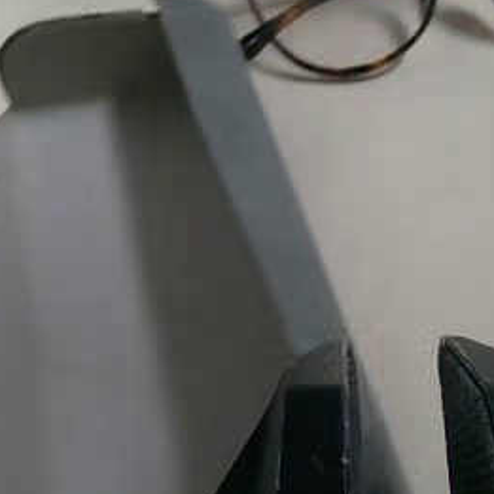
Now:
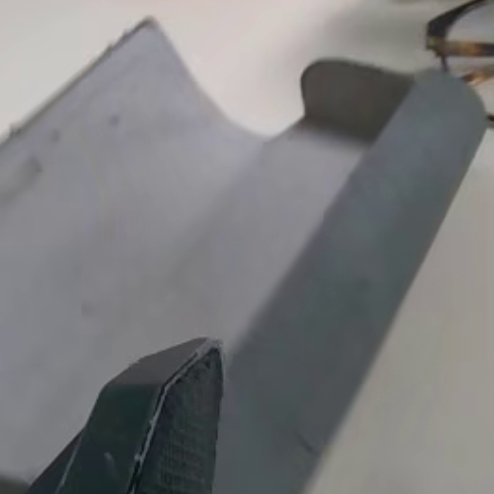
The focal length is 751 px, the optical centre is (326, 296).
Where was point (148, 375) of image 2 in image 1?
on the gripper
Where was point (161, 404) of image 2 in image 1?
on the gripper
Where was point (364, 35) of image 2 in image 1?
out of view
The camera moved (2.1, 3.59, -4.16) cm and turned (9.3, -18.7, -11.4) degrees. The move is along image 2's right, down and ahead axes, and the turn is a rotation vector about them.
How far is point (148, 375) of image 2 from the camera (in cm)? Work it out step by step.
Match in image 1: it moves with the camera, so can't triangulate
Depth by eye: about 8.5 cm
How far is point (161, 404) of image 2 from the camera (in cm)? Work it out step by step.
Match in image 1: it moves with the camera, so can't triangulate
Depth by eye: about 7.8 cm
